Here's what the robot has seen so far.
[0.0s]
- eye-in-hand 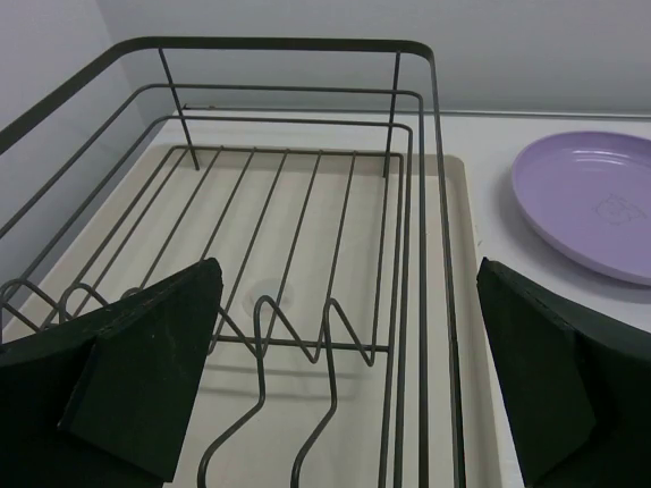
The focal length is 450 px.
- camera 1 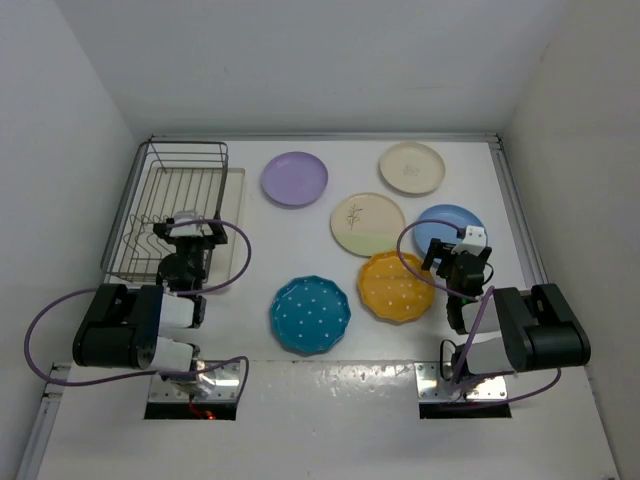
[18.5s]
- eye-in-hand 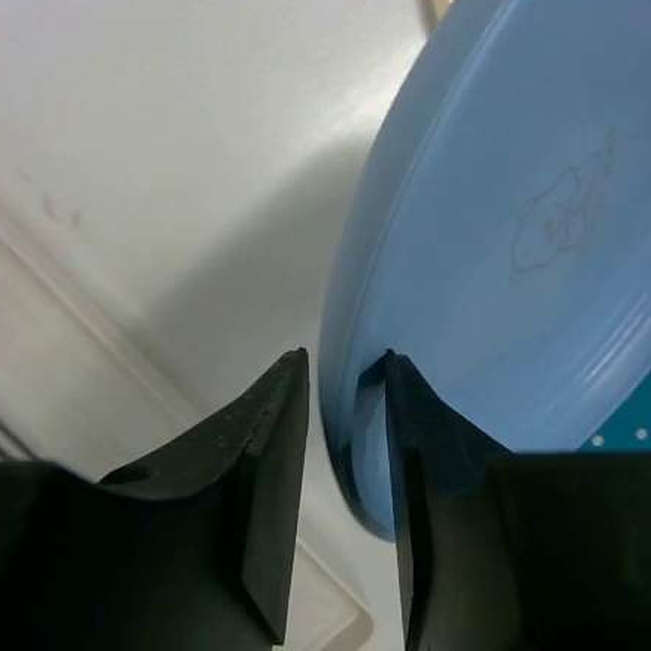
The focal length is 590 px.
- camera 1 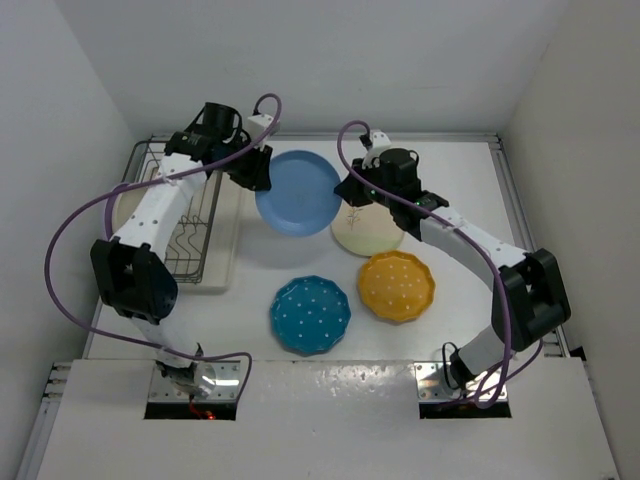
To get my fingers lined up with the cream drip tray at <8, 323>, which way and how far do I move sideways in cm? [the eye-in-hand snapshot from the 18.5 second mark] left: 19.4
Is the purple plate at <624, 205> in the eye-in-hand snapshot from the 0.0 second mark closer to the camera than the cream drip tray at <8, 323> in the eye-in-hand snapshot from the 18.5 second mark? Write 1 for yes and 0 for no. 0
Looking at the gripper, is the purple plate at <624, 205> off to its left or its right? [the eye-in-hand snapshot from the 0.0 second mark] right
